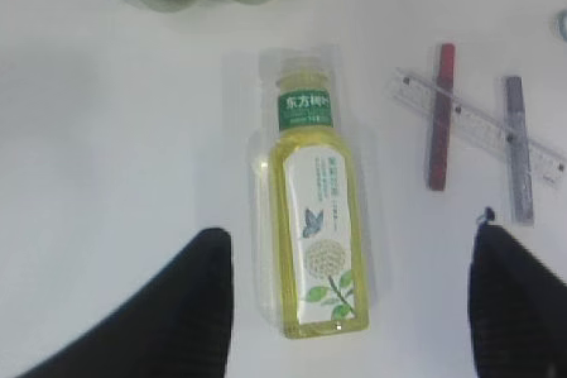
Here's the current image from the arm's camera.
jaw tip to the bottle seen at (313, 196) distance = 12.1 in
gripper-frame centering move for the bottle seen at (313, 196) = left by 0.9 in and down by 5.4 in
